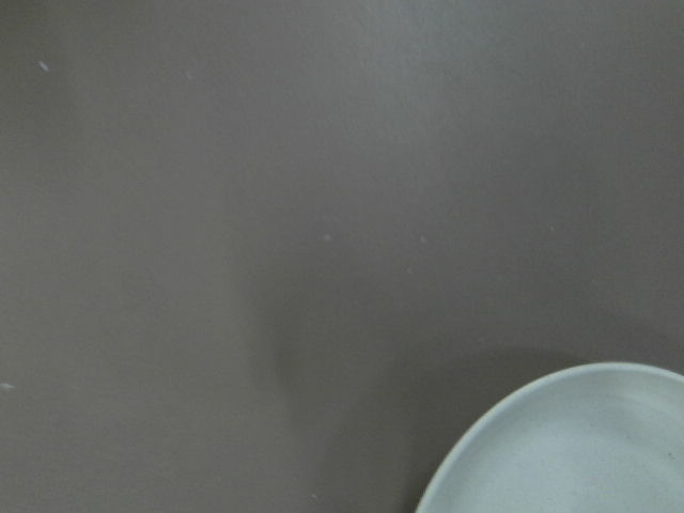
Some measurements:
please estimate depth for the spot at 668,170 approximately 288 mm
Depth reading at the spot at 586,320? approximately 265 mm
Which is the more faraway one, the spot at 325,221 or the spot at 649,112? the spot at 649,112
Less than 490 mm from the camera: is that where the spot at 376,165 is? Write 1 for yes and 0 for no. 1
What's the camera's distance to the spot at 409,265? approximately 255 mm
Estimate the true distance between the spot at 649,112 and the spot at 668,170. approximately 36 mm
